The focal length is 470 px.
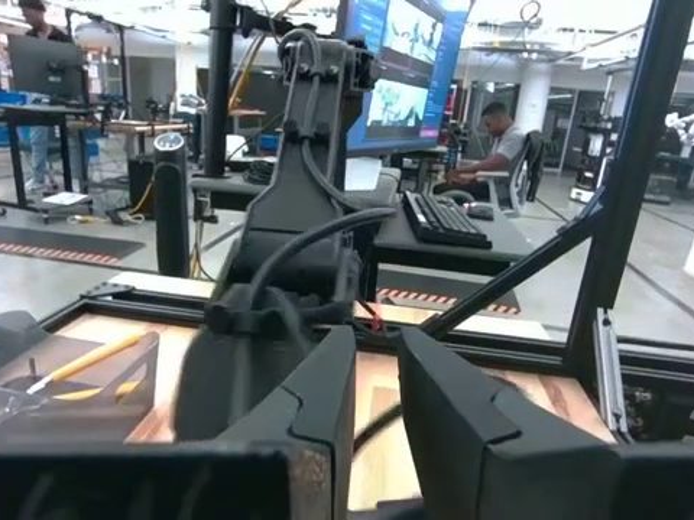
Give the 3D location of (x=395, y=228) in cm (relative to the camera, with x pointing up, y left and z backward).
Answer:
(7.4, -11.5, -112.8)

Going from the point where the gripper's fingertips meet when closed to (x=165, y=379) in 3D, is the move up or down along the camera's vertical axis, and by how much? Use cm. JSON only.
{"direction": "down", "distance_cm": 12.5}

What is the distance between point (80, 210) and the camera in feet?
14.056

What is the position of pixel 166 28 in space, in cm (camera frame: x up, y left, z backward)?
(242.3, 188.1, -483.5)

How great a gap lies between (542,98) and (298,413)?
557.6 centimetres

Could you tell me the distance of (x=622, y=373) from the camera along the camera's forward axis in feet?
2.112

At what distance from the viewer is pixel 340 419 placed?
0.066m

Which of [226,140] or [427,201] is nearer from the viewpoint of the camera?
[226,140]

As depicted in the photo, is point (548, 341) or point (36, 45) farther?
point (36, 45)

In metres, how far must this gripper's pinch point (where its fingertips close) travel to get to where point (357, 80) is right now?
0.350

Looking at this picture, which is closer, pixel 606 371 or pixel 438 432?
pixel 438 432

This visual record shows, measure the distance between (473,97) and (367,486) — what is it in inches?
203.45

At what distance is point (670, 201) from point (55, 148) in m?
7.023

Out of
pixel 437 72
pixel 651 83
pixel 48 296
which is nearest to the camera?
pixel 651 83

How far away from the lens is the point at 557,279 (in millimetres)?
3666

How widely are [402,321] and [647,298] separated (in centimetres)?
343.0

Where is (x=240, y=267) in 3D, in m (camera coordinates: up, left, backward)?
(-0.005, 0.066, -0.289)

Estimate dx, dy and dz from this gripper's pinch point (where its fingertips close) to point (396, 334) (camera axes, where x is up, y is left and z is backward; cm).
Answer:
(-8.8, -6.5, -57.2)

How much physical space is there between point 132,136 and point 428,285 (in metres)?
3.333

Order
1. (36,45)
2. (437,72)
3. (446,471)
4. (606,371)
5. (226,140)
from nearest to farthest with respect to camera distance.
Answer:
1. (446,471)
2. (606,371)
3. (226,140)
4. (437,72)
5. (36,45)

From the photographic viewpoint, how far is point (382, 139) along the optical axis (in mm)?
1082

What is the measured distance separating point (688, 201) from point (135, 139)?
6.487 m

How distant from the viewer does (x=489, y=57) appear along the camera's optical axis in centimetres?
492.6

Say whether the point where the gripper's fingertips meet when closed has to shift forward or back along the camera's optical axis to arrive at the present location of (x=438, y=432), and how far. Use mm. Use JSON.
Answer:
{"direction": "back", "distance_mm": 32}

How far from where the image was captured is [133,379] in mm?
440

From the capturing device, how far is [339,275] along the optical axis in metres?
0.293

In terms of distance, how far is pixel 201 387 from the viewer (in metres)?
0.218
